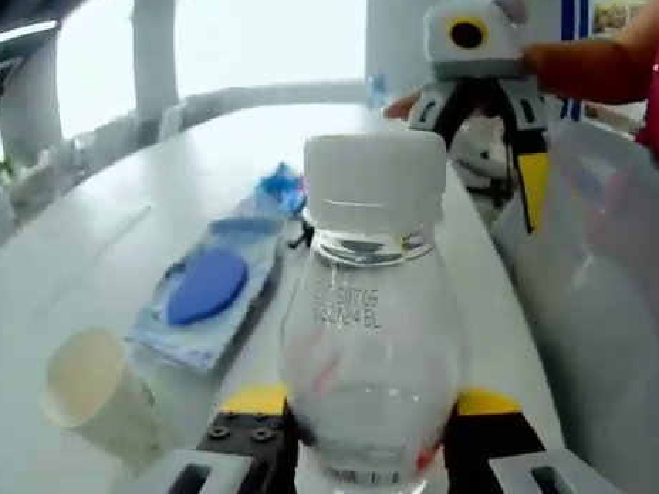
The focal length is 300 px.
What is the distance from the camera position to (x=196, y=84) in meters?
2.375

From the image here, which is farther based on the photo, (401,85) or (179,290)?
(401,85)

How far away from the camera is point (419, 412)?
67 mm

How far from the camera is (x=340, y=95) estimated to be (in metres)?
2.248

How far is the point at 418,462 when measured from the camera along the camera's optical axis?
7.3 cm

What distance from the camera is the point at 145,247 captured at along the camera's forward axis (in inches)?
14.84

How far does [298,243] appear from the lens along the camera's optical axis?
34.7 cm

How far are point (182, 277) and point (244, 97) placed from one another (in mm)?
2558

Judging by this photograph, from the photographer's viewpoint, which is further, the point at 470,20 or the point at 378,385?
the point at 470,20

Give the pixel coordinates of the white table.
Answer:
(84, 251)

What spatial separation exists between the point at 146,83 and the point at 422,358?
11.389ft

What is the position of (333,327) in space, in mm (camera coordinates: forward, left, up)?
(67, -1, -18)

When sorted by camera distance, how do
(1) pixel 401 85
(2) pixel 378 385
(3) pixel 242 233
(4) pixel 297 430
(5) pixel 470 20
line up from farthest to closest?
(1) pixel 401 85
(3) pixel 242 233
(5) pixel 470 20
(4) pixel 297 430
(2) pixel 378 385

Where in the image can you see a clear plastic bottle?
(367, 352)

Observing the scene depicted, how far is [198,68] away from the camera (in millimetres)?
2292

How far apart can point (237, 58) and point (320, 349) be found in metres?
2.851

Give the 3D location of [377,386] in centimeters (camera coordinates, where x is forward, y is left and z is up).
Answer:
(6.5, -1.1, -3.3)

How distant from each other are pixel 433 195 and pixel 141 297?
0.332 metres

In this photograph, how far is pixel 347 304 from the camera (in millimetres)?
65
